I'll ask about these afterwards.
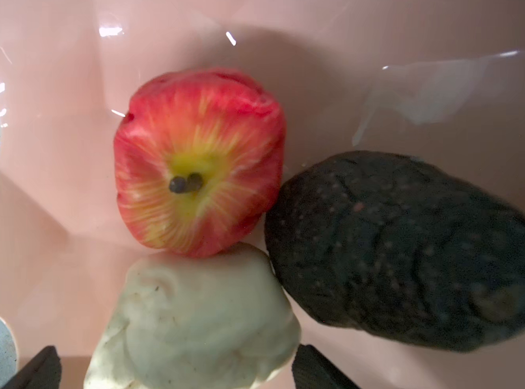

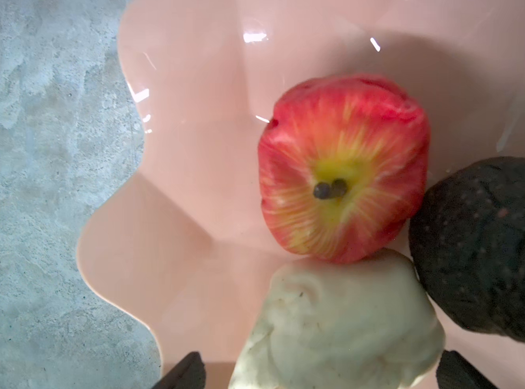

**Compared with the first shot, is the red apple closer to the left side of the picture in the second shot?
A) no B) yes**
A

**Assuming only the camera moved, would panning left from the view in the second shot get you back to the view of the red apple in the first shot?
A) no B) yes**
A

